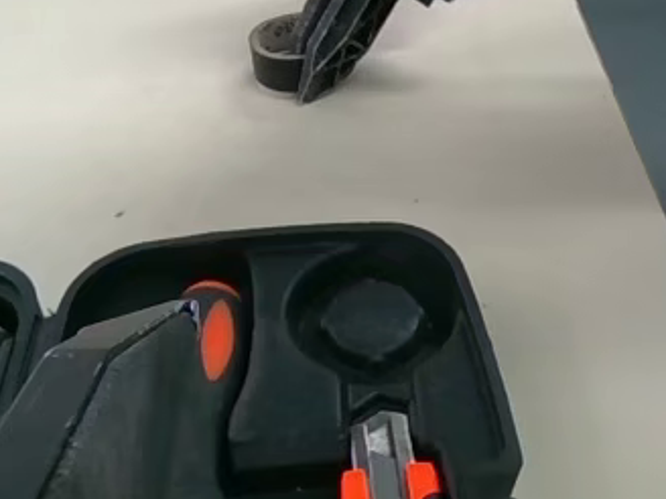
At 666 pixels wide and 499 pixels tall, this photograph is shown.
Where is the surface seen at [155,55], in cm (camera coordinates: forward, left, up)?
(44.3, 9.3, 10.3)

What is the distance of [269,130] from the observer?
0.387m

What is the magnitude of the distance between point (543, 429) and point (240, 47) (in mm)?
274

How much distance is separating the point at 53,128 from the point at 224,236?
6.12 inches

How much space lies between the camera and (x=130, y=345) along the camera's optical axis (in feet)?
0.271

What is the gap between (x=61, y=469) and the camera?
65 millimetres

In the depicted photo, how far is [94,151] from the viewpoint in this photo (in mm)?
388

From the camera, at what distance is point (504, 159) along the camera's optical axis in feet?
1.159

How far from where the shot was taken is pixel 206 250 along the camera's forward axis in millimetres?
293

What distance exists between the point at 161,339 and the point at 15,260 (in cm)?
27.2

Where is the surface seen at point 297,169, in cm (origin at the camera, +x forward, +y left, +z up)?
(36.4, 1.5, 3.5)

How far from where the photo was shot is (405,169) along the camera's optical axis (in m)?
0.356

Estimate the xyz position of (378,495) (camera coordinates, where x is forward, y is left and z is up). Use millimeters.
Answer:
(225, -13, -70)

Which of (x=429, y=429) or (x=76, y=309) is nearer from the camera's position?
(x=429, y=429)

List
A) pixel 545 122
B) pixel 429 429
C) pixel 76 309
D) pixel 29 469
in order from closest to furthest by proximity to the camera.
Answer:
pixel 29 469, pixel 429 429, pixel 76 309, pixel 545 122

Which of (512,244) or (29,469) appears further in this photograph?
(512,244)

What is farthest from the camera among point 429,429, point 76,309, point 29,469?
point 76,309

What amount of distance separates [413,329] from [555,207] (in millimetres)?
100

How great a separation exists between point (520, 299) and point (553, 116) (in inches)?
4.57

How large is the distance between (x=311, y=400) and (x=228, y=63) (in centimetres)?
23.7

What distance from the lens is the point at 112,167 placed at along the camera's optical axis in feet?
1.240

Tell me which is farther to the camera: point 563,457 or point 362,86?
point 362,86

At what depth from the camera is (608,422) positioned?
25.5cm
